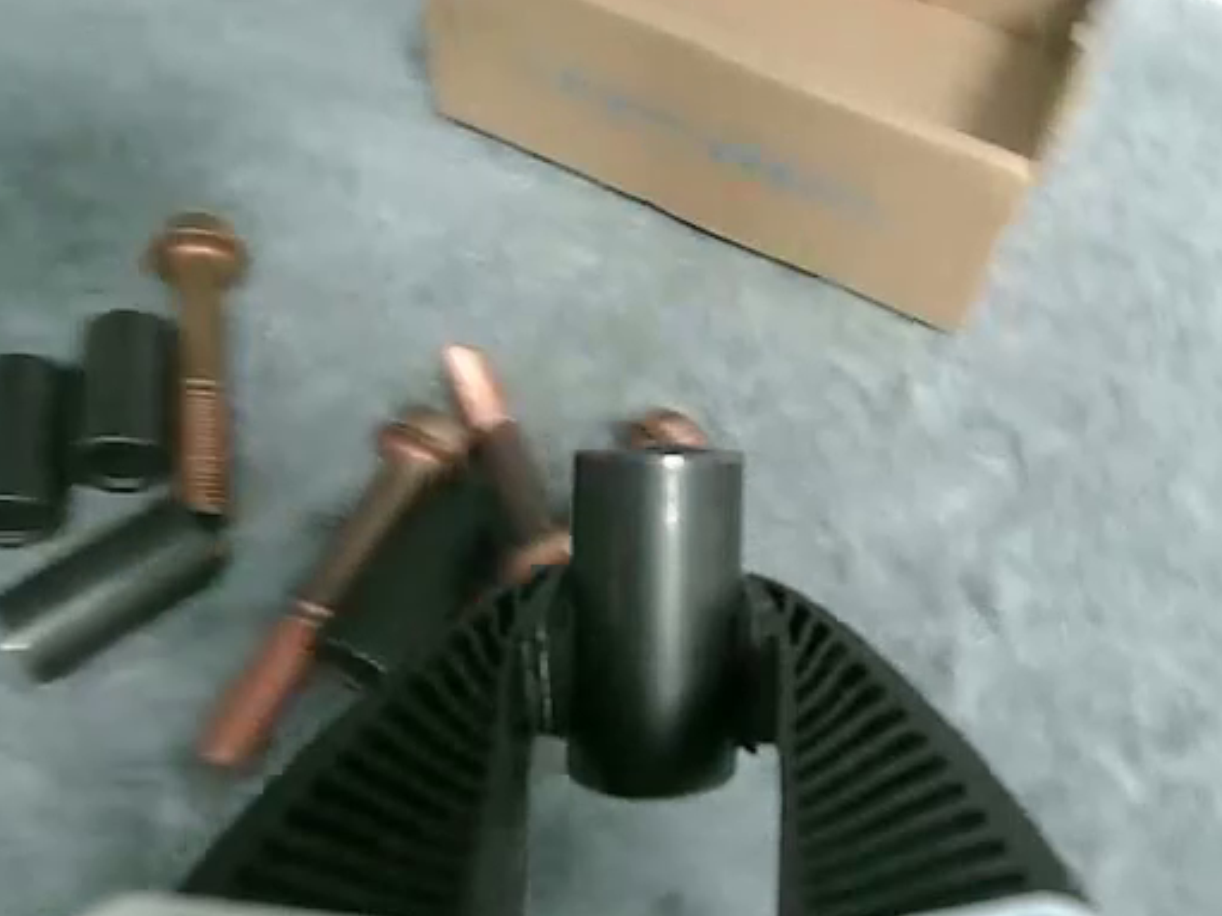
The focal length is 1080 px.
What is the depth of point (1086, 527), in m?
0.238
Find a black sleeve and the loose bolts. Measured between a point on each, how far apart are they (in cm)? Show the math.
Black sleeve: at (656, 563), depth ≈ 11.7 cm
Loose bolts: at (197, 357), depth ≈ 22.2 cm
Difference in the image plane ≈ 10.3 cm
Depth difference = 22.2 − 11.7 = 10.5 cm
Straight-line distance = √(difference in the image plane² + depth difference²) = √(10.3² + 10.5²) = 14.7 cm
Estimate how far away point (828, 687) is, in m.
0.106
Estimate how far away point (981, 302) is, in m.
0.281
